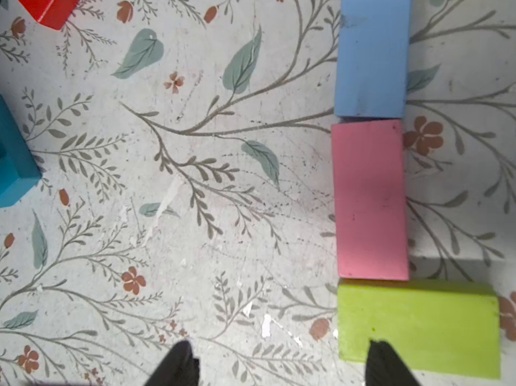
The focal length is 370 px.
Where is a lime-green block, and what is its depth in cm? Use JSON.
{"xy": [435, 318], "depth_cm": 14.5}
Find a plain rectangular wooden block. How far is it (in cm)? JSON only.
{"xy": [365, 144], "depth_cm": 15.3}
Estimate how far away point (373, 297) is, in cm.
15.1
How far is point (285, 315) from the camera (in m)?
0.18
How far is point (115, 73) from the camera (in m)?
0.21
